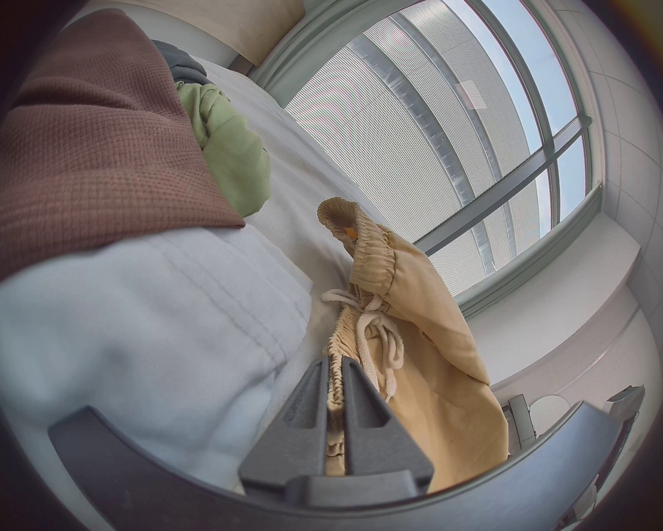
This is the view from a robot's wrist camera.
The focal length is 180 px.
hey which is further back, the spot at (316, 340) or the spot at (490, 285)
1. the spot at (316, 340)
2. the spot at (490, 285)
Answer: 2. the spot at (490, 285)
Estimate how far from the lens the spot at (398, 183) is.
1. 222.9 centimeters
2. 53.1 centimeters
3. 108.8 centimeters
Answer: 3. 108.8 centimeters
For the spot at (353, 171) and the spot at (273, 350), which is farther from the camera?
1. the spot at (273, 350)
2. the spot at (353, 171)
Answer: 2. the spot at (353, 171)
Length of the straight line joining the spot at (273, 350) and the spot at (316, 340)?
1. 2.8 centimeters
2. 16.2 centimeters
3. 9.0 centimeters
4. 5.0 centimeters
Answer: 4. 5.0 centimeters
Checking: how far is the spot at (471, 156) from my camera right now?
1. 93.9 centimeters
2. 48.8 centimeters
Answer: 1. 93.9 centimeters
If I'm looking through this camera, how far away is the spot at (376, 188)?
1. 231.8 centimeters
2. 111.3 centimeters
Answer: 2. 111.3 centimeters
